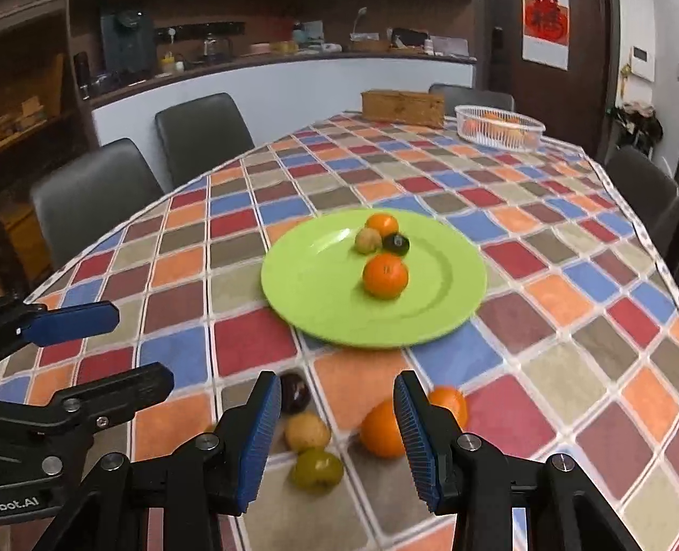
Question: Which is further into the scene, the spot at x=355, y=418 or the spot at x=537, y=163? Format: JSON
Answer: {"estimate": "spot at x=537, y=163"}

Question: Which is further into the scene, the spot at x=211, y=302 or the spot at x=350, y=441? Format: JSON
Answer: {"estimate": "spot at x=211, y=302"}

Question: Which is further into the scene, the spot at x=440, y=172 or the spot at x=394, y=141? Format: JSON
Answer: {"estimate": "spot at x=394, y=141"}

